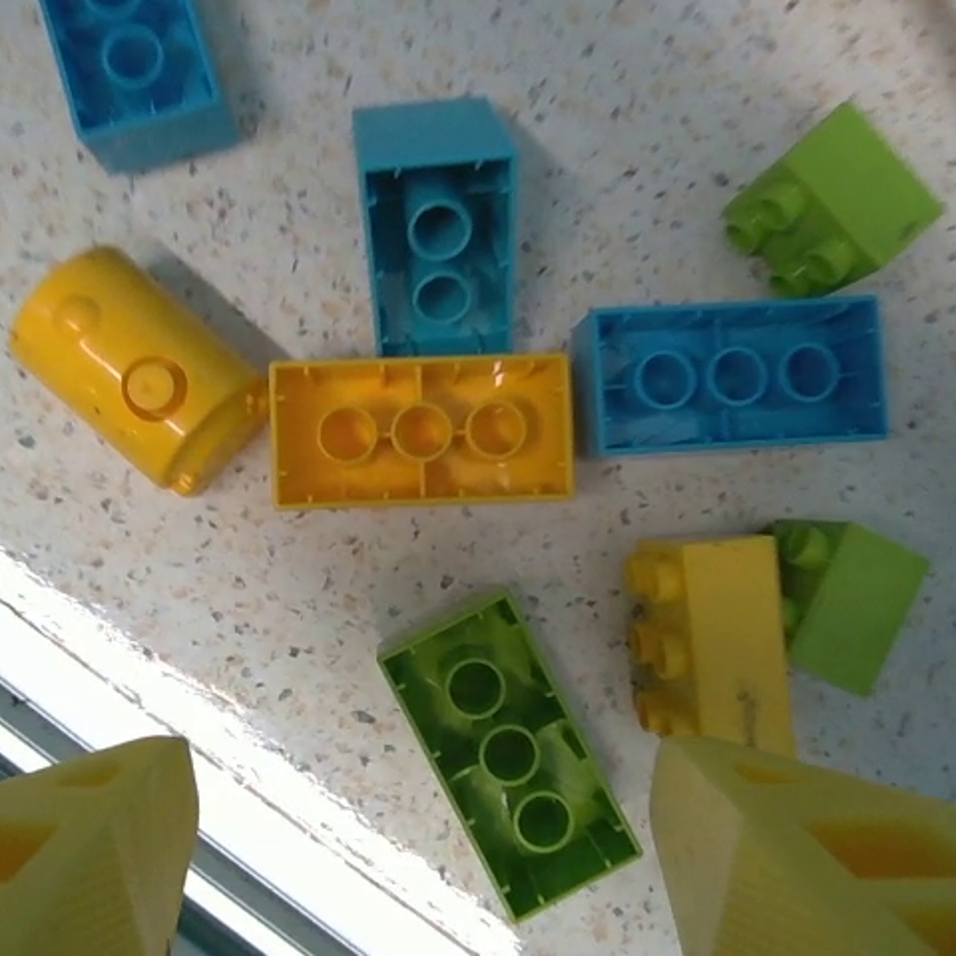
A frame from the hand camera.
- If the picture were rotated 90 degrees clockwise, would the loose legos appear below or above the blue brick @ (735, 375)?
A: above
B: below
- A
- If the photo is revealed on screen with a downward wipe, which of the green brick @ (510, 753) or the loose legos shows up first?
A: the loose legos
B: the green brick
- A
- If my eyes are on the blue brick @ (735, 375) and I'm where the camera is, should I glance left or right to spot the loose legos?
A: left
B: right
- A
- With scissors working up from the picture's bottom, which of the green brick @ (510, 753) or the loose legos do they reach first?
A: the loose legos
B: the green brick
- B
